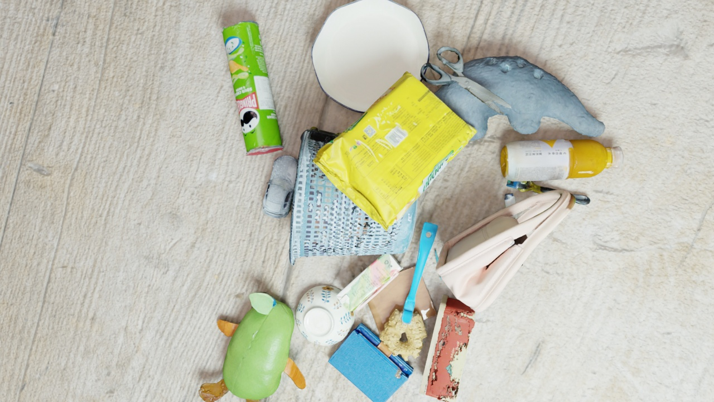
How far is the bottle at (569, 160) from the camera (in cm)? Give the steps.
Opposite edges: (500, 162), (622, 157)
Physical size ≈ 20.5 cm
Size in the image = √((622 − 500)² + (162 − 157)²) = 122 px
Focal length ≈ 510 px
Depth = focal length × physical size / size in the image = 510 × 20.5 / 122 = 85.7 cm
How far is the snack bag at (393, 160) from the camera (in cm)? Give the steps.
Opposite edges: (438, 97), (348, 198)
Physical size ≈ 20.7 cm
Size in the image = √((438 − 348)² + (198 − 97)²) = 135 px
Depth = focal length × physical size / size in the image = 510 × 20.7 / 135 = 78.2 cm
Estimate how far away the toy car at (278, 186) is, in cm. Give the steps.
Opposite edges: (288, 155), (273, 217)
Physical size ≈ 11.9 cm
Size in the image = √((288 − 273)² + (217 − 155)²) = 64 px
Depth = focal length × physical size / size in the image = 510 × 11.9 / 64 = 94.8 cm
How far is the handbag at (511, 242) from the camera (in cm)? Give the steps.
Opposite edges: (563, 189), (464, 304)
Physical size ≈ 24.1 cm
Size in the image = √((563 − 464)² + (304 − 189)²) = 152 px
Depth = focal length × physical size / size in the image = 510 × 24.1 / 152 = 80.9 cm
